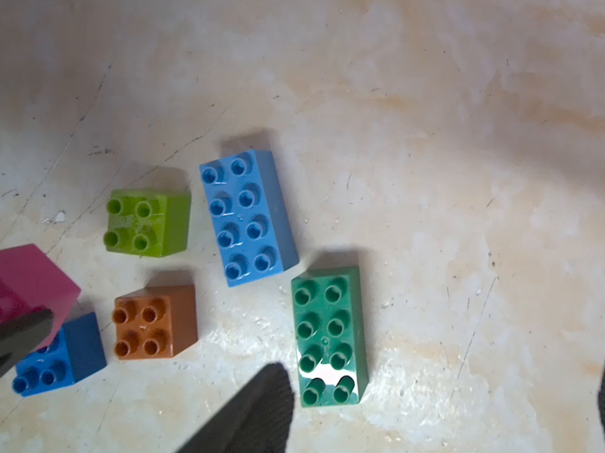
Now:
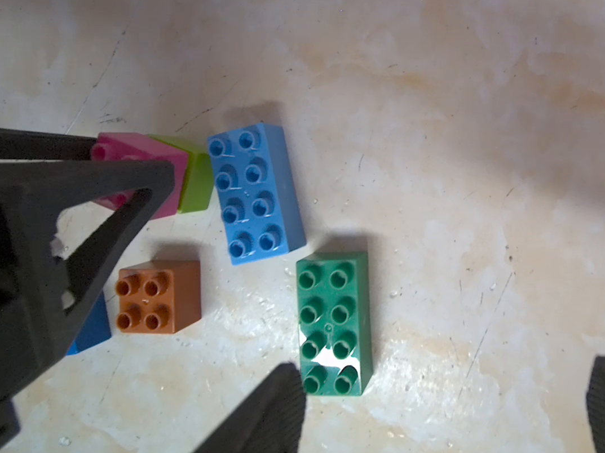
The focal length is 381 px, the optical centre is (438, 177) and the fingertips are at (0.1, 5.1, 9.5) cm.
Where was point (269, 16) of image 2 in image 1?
[254, 47]
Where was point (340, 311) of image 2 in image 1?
[335, 324]
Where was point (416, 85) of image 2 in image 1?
[398, 107]
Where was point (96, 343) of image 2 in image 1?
[91, 373]
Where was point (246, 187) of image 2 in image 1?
[239, 211]
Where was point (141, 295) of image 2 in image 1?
[138, 322]
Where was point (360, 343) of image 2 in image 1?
[355, 354]
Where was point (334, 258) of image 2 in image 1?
[327, 274]
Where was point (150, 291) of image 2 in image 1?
[148, 317]
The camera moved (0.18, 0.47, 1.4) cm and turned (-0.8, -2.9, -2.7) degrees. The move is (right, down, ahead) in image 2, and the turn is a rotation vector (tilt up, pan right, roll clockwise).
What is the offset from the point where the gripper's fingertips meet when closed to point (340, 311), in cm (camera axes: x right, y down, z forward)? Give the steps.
In image 1: (335, 324)
Lens distortion: small
Without the rotation = (335, 324) rotated by (0.8, 2.9, 2.7) degrees = (349, 312)
Shift in x = 349 - 340 = 9 px, too small to triangulate
Depth ≈ 19.3 cm
Right of the camera ≈ -5.0 cm
Down from the camera ≈ 6.4 cm
From the fingertips = (right, down, depth) - fingertips = (-5.0, 6.4, 19.3) - (0.1, 5.1, 9.5) = (-5.1, 1.3, 9.8) cm
Would closing now pinch that exact spot? no
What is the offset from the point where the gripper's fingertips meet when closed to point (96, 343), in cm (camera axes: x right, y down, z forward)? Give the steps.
In image 1: (91, 373)
Lens distortion: small
Without the rotation = (91, 373) rotated by (0.8, 2.9, 2.7) degrees = (119, 343)
Shift in x = 119 - 96 = 23 px
Pixels from centre = 119 - 438 = -319 px
Depth = (focal length × move right - pixels from centre × move ahead) / shift = (381 × 0.18 - (-319) × 1.4) / 23 = (68.58 - (-446.6)) / 23 = 515.18 / 23 = 22.4 cm
Right of the camera ≈ -20.3 cm
Down from the camera ≈ 9.2 cm
From the fingertips = (right, down, depth) - fingertips = (-20.3, 9.2, 22.4) - (0.1, 5.1, 9.5) = (-20.4, 4.1, 12.9) cm
Would closing now pinch that exact spot? no
